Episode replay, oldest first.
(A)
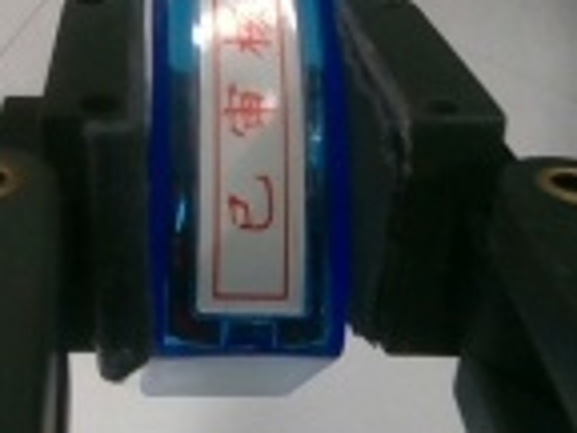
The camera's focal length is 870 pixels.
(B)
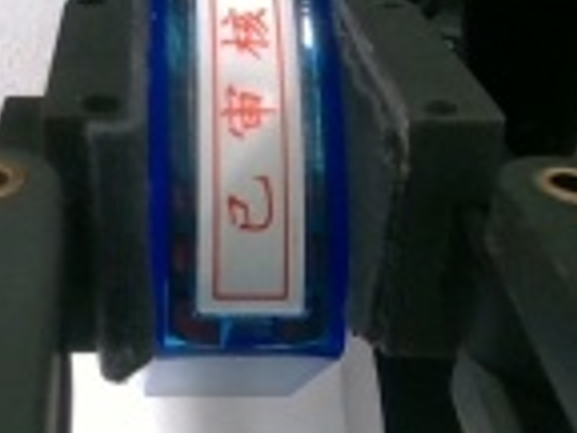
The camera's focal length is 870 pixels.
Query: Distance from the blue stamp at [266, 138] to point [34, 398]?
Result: 3.9 cm.
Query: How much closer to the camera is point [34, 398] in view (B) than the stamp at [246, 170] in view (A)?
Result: 3.1 cm.
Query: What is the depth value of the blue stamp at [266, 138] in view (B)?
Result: 8.6 cm.
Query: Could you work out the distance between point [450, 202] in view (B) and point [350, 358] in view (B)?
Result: 20.7 cm.
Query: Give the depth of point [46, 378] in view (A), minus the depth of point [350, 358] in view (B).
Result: -23.2 cm.
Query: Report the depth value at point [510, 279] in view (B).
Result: 8.0 cm.
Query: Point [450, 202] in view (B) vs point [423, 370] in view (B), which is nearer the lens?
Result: Point [450, 202] in view (B).
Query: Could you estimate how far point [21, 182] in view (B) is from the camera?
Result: 7.7 cm.
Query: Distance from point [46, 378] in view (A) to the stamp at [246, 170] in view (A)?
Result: 3.5 cm.
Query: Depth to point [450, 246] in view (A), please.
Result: 9.0 cm.
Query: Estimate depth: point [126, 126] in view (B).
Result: 8.1 cm.
